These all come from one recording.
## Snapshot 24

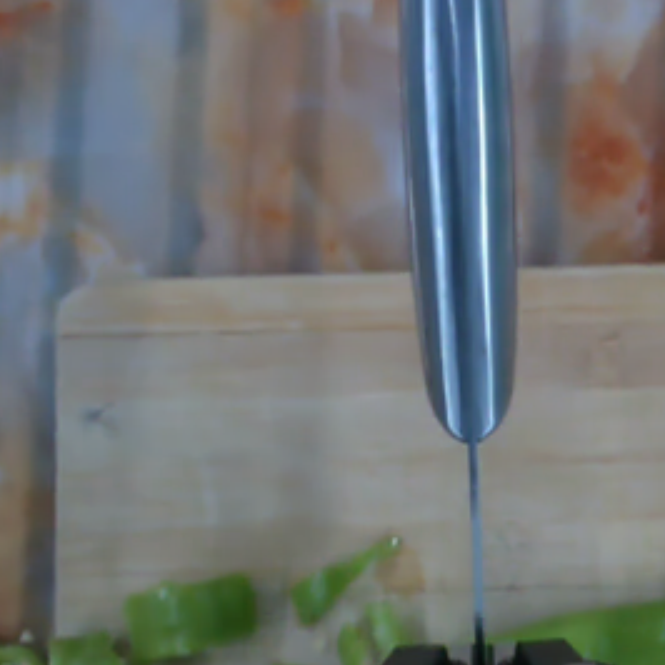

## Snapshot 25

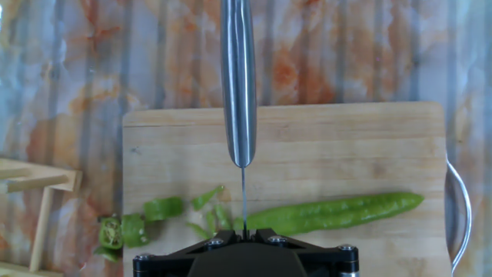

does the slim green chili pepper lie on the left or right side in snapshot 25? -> left
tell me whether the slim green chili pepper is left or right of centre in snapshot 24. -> left
